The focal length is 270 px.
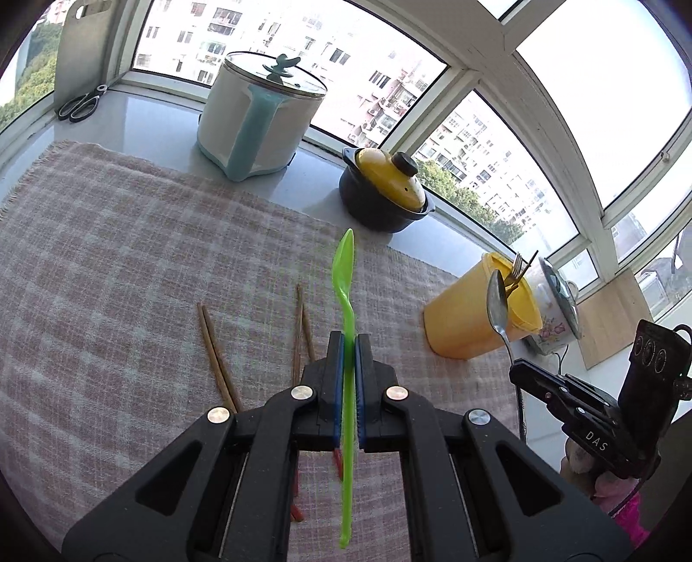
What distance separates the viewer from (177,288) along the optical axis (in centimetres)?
22.3

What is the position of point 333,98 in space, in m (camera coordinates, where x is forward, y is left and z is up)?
(0.468, 0.028, 0.360)

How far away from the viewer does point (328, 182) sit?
470 millimetres

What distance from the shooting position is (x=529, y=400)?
455 millimetres

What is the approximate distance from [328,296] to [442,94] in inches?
17.74

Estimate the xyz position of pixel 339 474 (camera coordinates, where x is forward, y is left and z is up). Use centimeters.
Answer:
(20.6, 0.8, -19.7)

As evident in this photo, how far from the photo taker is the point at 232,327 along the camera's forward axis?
23.6 cm

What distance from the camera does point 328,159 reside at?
523mm

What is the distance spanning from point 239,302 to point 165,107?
426mm

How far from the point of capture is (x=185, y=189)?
0.283 m

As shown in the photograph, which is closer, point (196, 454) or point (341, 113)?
point (196, 454)

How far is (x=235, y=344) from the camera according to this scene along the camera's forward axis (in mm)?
229

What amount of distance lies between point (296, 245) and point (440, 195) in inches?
20.12

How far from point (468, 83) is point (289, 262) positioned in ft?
1.551

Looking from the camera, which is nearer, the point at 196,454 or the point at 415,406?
the point at 196,454

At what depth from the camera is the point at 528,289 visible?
1.209ft

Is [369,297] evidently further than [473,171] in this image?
No

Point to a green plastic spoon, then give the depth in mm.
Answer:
(345, 277), 141 mm
